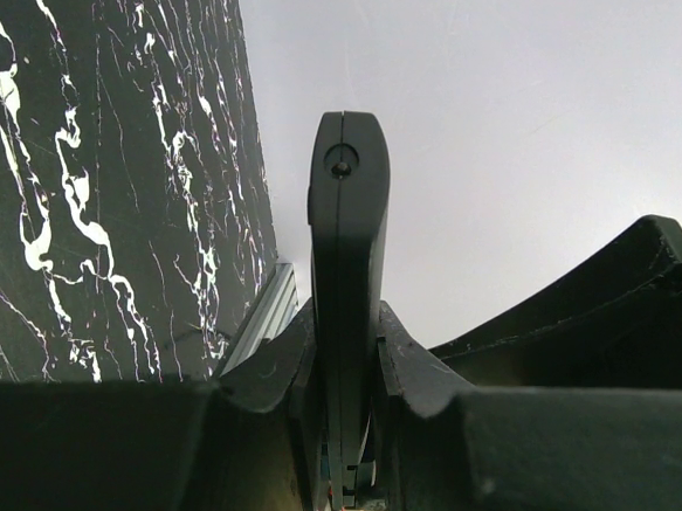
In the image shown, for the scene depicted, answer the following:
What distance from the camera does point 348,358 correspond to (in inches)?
3.64

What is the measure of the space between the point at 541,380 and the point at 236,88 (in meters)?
0.491

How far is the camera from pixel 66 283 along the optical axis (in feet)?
0.801

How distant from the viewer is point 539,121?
65.8 centimetres

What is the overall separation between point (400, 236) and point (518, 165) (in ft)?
0.697

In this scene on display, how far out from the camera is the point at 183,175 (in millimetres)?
390

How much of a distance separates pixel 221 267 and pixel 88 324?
210mm

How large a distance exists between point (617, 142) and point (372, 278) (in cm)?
72.7

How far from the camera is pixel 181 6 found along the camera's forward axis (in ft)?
1.327

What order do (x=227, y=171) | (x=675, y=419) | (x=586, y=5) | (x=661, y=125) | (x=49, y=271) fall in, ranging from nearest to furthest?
1. (x=675, y=419)
2. (x=49, y=271)
3. (x=227, y=171)
4. (x=586, y=5)
5. (x=661, y=125)

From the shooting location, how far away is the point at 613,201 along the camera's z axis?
69.3 centimetres

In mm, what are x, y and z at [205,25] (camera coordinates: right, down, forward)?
(-137, -233, 458)

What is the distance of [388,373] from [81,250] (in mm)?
232

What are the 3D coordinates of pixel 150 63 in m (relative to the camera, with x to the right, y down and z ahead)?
(-0.144, -0.145, 0.345)

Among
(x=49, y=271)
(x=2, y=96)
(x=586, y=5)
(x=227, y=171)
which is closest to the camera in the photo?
(x=2, y=96)

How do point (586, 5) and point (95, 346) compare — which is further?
point (586, 5)

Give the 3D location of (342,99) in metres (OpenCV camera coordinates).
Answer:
(0.002, -0.229, 0.668)

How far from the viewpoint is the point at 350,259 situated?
7.5 cm

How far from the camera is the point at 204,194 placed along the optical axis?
43.3cm

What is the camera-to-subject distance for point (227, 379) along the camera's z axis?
84 mm

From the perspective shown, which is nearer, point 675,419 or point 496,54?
point 675,419

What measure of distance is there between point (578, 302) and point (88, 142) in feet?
0.886

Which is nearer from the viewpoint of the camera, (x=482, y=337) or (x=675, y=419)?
(x=675, y=419)
